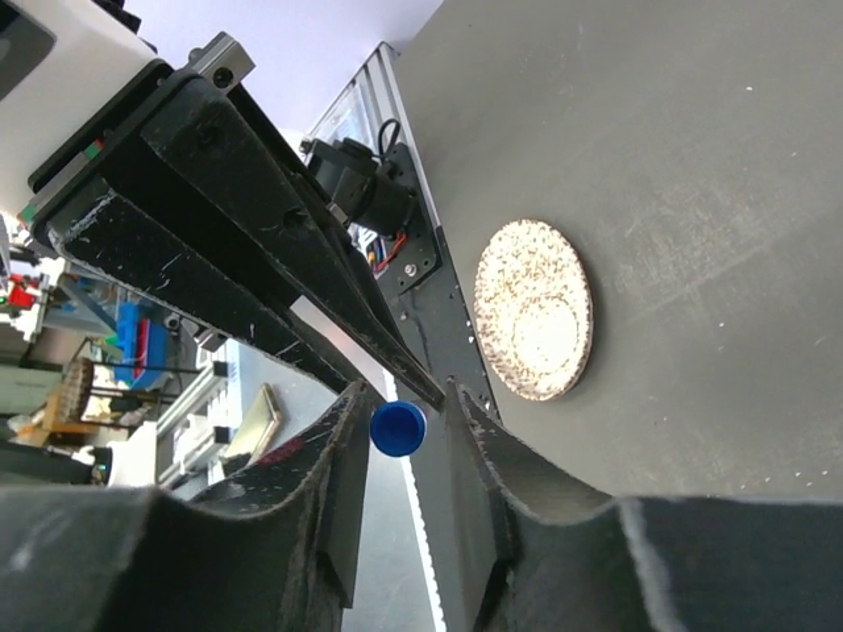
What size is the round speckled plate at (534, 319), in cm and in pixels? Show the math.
True size ≈ 15.9 cm
Edge pixels: (533, 220), (533, 399)
Size in pixels = 399 - 220 = 179 px
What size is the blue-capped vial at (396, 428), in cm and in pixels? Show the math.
True size ≈ 1.3 cm
Edge pixels: (370, 428), (426, 428)
Size in pixels = 426 - 370 = 56 px
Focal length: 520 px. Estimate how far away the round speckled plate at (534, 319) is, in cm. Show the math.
Distance from the camera = focal length × true size / size in pixels = 520 × 15.9 / 179 = 46.2 cm
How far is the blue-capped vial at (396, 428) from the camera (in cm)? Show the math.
Distance from the camera = focal length × true size / size in pixels = 520 × 1.3 / 56 = 12.1 cm
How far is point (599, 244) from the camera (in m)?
0.419
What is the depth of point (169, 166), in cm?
14.0
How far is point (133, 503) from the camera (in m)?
0.033
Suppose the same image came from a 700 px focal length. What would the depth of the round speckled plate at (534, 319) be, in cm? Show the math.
Distance from the camera = focal length × true size / size in pixels = 700 × 15.9 / 179 = 62.2 cm
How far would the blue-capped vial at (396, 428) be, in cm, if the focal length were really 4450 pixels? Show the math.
Distance from the camera = focal length × true size / size in pixels = 4450 × 1.3 / 56 = 103.3 cm
